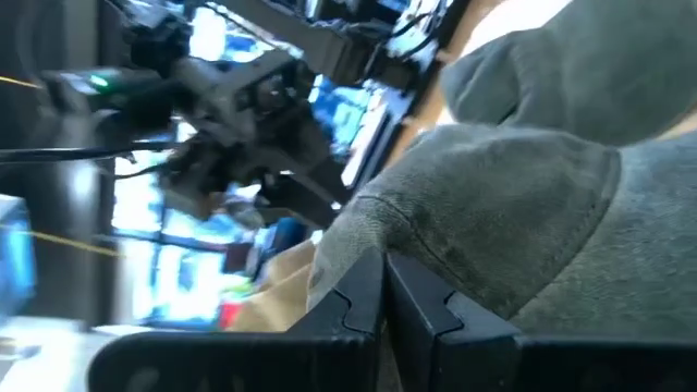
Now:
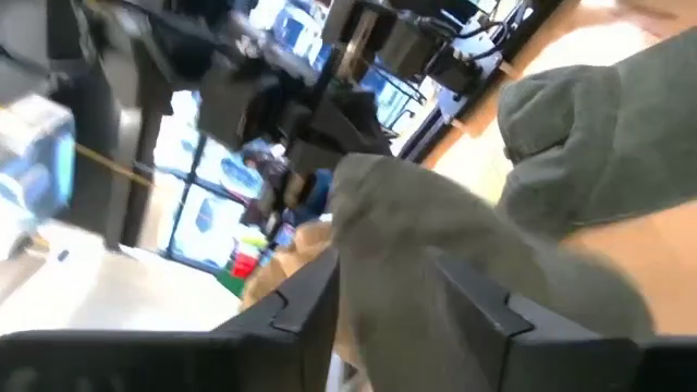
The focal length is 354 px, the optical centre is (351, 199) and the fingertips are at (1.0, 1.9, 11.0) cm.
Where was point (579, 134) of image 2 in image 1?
[530, 95]
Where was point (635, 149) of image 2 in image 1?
[586, 98]
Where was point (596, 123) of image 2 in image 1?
[542, 80]
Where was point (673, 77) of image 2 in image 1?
[604, 19]
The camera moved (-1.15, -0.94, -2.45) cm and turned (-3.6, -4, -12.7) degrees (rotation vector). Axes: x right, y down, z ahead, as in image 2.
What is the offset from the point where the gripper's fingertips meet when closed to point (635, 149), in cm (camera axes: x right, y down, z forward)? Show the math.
In image 1: (586, 98)
Lens distortion: small
Without the rotation = (586, 98) rotated by (3.6, 4, 12.7) degrees = (648, 129)
Shift in y = 129 - 149 = -20 px
Pixels from centre = 129 - 199 = -70 px
Depth = (focal length * move down - pixels from centre * move ahead) / shift = (354 * (-0.94) - (-70) * (-2.45)) / (-20) = (-332.76 - 171.5) / (-20) = -504.26 / (-20) = 25.2 cm
Right of the camera ≈ 20.5 cm
Down from the camera ≈ -3.6 cm
From the fingertips = (right, down, depth) - fingertips = (20.5, -3.6, 25.2) - (1.0, 1.9, 11.0) = (19.5, -5.5, 14.2) cm
Would the fingertips close on that exact spot? no
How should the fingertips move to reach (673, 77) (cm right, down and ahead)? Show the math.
In image 1: (604, 19)
Lens distortion: small
Without the rotation = (604, 19) rotated by (3.6, 4, 12.7) degrees = (692, 48)
Shift in y = 48 - 77 = -29 px
Pixels from centre = 48 - 199 = -151 px
Depth = (focal length * move down - pixels from centre * move ahead) / shift = (354 * (-0.94) - (-151) * (-2.45)) / (-29) = (-332.76 - 369.95) / (-29) = -702.71 / (-29) = 24.2 cm
Right of the camera ≈ 22.3 cm
Down from the camera ≈ -8.4 cm
From the fingertips = (right, down, depth) - fingertips = (22.3, -8.4, 24.2) - (1.0, 1.9, 11.0) = (21.3, -10.3, 13.2) cm
Would the fingertips close on that exact spot? no
